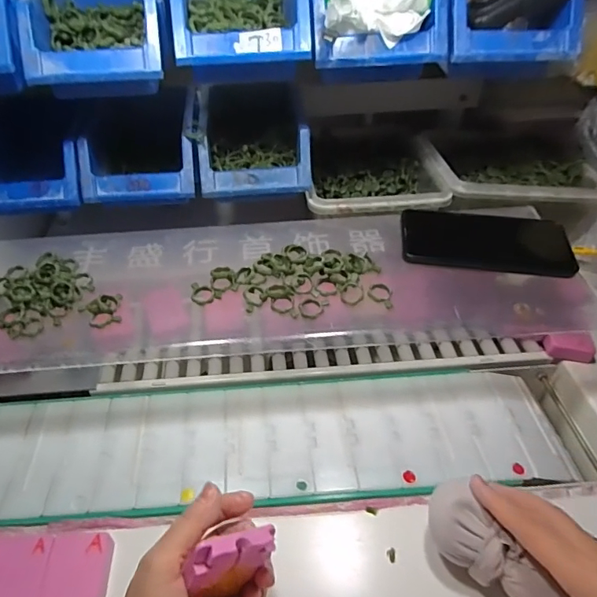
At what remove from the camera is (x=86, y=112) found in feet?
1.70

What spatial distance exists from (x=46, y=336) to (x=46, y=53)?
25.5 centimetres

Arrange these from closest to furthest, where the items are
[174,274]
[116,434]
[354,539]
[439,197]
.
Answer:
[354,539]
[116,434]
[174,274]
[439,197]

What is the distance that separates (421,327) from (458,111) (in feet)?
1.05

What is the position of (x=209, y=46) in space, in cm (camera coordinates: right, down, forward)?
(-8.1, -22.6, 41.5)

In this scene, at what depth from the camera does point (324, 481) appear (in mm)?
408

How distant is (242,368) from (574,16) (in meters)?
0.46

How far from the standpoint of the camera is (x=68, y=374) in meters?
0.50

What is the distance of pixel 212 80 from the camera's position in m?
0.59

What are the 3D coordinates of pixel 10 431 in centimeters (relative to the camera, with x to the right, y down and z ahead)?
(-27.5, 12.7, 42.9)

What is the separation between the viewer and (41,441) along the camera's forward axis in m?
0.42

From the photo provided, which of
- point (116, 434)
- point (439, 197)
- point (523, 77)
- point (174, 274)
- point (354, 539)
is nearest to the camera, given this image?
point (354, 539)

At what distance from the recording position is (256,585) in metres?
0.31

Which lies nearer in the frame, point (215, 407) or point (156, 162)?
point (215, 407)

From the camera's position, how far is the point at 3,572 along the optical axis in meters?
0.33

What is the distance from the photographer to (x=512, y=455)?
43.1 cm

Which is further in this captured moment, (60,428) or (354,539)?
(60,428)

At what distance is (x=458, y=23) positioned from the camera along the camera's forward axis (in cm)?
43.2

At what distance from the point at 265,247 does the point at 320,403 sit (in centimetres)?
16.9

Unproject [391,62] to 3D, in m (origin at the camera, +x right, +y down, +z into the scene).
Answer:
(0.084, -0.216, 0.434)

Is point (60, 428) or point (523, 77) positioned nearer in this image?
point (60, 428)

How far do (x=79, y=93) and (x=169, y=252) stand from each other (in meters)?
0.17

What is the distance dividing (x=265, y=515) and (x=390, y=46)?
0.43m
